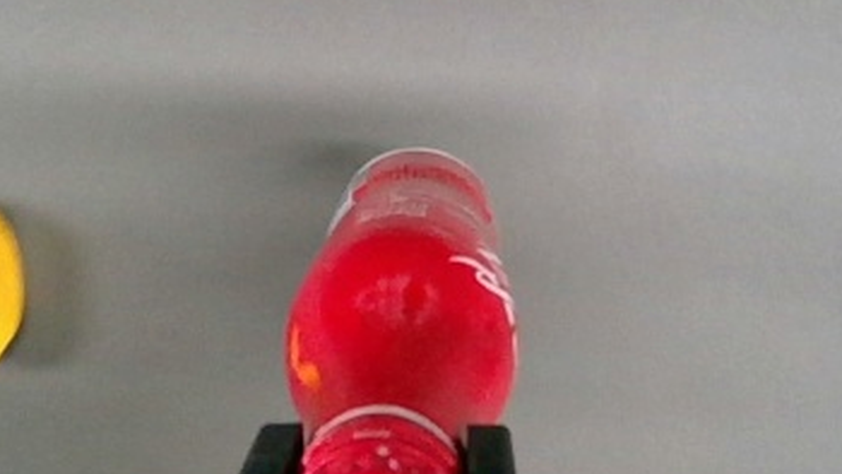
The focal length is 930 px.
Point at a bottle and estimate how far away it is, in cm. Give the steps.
Pixel: (400, 333)
Opposite edges: (292, 394), (506, 394)
Size in the image = 506 - 292 = 214 px
Actual size ≈ 4.2 cm
Depth = focal length × actual size / size in the image = 930 × 4.2 / 214 = 18.3 cm
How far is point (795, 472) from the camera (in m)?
0.446
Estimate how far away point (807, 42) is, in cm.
40.2
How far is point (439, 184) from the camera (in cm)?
25.5
